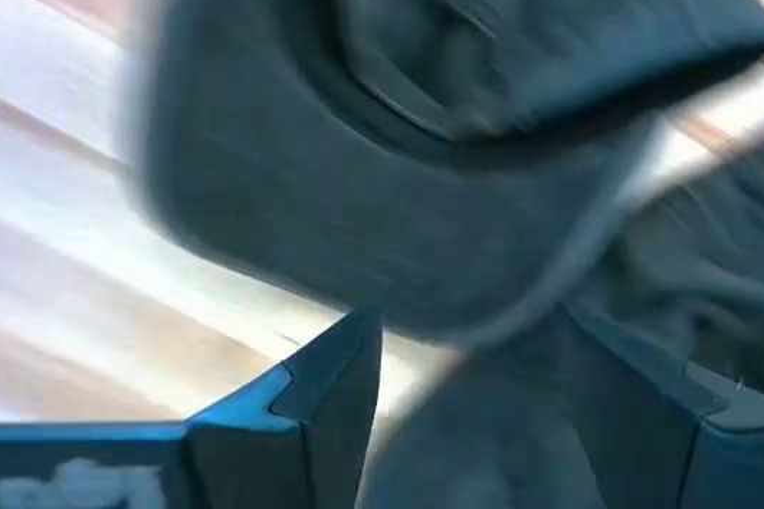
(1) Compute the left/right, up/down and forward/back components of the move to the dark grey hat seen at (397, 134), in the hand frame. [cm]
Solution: Roughly 3 cm to the left, 3 cm up and 11 cm forward.
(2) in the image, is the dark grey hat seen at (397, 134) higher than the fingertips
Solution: Yes.
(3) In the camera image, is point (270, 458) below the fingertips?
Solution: Yes.
